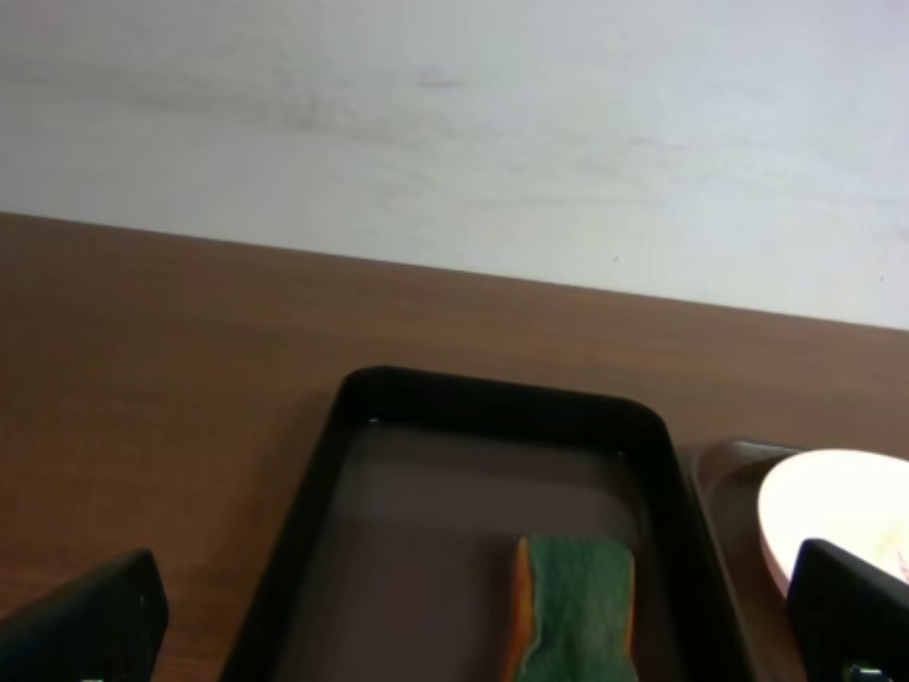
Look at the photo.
> Which vertical edge of the frame is not the closest one to the narrow dark tray at <729, 467>, right or left?
left
> To set a sponge in the same half of the image as the part of the plate at <904, 516>, should the robot put it in the left or right half?
right
> Moving the narrow dark tray at <729, 467> away from the photo's centre by pushing: which side is the pusher on, right or left?
left
